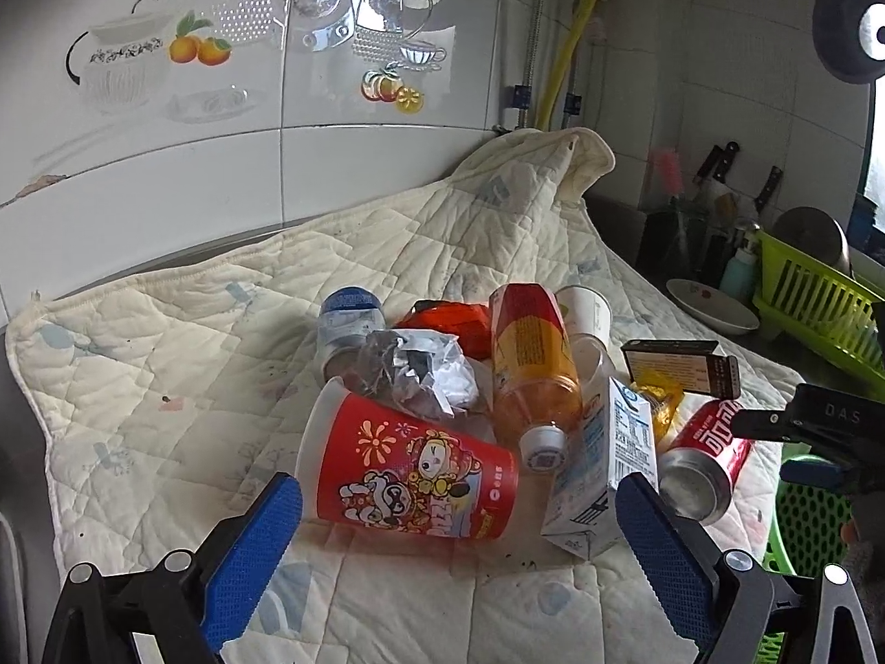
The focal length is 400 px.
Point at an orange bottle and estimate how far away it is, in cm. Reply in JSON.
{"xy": [537, 400], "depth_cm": 26.2}
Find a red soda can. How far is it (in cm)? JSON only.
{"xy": [699, 468], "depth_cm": 22.1}
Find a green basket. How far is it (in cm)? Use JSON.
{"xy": [788, 298], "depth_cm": 50.3}
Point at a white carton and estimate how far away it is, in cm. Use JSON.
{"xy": [616, 448], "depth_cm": 21.2}
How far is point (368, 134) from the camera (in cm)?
41.2
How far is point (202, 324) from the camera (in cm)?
33.3
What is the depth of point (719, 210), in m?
0.735
